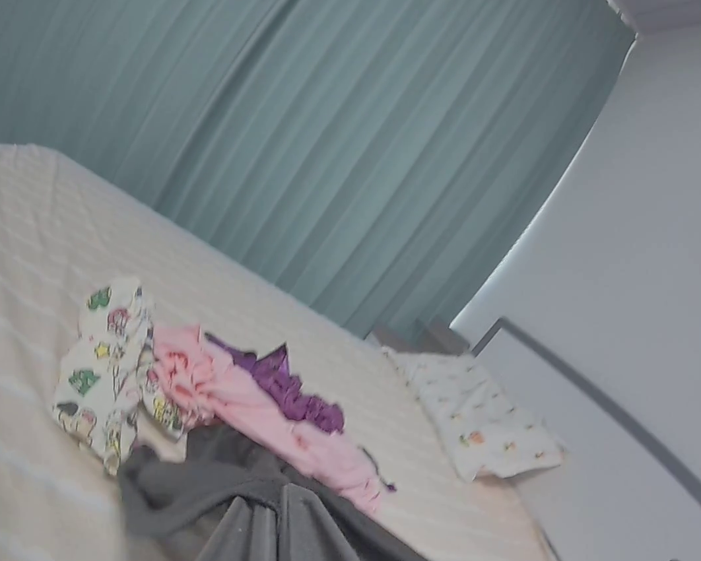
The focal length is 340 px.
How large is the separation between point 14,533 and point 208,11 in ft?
5.83

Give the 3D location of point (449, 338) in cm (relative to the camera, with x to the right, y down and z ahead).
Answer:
(50.8, 28.3, 173.1)

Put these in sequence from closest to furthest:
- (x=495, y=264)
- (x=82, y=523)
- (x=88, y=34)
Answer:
(x=82, y=523) < (x=88, y=34) < (x=495, y=264)

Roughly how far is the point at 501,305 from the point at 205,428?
1.59 meters

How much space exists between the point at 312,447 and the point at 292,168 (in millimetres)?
1293

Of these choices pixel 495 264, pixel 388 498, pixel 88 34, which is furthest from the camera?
pixel 495 264

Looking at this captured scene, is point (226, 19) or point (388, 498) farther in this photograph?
point (226, 19)

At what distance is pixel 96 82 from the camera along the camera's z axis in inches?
45.49

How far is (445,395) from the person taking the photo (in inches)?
46.73

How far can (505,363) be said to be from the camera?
140.5cm

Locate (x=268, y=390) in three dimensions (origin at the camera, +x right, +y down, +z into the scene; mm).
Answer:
(-129, 179, 527)

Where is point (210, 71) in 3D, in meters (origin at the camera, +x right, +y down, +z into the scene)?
(-0.559, -0.921, 1.281)

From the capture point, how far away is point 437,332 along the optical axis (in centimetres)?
180.2

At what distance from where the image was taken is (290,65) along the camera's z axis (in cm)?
136.2

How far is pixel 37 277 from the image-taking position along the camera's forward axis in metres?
0.40

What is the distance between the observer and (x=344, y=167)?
5.083 ft

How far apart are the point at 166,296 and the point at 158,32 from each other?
1.31 metres

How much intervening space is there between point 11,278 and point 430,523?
861 mm

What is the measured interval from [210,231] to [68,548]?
145.5 centimetres

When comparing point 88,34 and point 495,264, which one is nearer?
point 88,34

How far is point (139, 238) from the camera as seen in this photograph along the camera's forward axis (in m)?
0.82

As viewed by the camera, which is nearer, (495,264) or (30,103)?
(30,103)

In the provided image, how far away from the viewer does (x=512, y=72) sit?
1.59 metres
